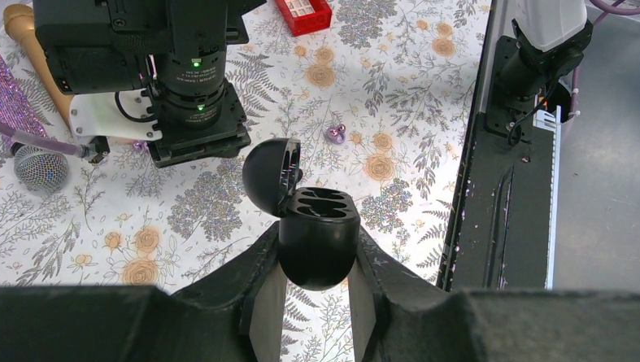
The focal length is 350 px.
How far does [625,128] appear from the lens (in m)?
0.547

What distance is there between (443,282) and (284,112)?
313 mm

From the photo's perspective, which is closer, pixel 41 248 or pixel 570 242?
pixel 41 248

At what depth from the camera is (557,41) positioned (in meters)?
0.410

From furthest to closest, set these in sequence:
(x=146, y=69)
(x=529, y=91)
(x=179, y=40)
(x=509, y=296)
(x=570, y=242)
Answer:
(x=529, y=91), (x=570, y=242), (x=146, y=69), (x=179, y=40), (x=509, y=296)

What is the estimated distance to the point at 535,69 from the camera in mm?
484

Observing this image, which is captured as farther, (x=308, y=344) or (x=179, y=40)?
(x=308, y=344)

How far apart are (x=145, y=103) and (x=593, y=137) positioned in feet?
2.045

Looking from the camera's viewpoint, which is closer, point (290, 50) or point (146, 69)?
point (146, 69)

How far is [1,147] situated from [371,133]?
0.485m

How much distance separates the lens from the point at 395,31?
0.589 metres

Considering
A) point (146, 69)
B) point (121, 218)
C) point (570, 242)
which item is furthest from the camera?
point (570, 242)

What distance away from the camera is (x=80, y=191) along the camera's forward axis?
433 mm

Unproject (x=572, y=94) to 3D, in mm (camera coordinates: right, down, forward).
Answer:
(405, -139, 556)

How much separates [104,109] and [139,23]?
118mm

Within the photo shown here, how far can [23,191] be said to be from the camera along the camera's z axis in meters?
0.426

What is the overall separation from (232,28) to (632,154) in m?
0.609

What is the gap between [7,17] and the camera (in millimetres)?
473

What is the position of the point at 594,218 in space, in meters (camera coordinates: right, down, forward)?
(0.382, 0.052, 0.479)

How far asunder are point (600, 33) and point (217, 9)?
2.373ft

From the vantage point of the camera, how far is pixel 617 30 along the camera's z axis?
635mm

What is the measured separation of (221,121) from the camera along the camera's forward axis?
0.352m

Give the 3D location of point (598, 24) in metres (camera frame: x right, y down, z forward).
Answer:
(0.511, -0.287, 0.637)
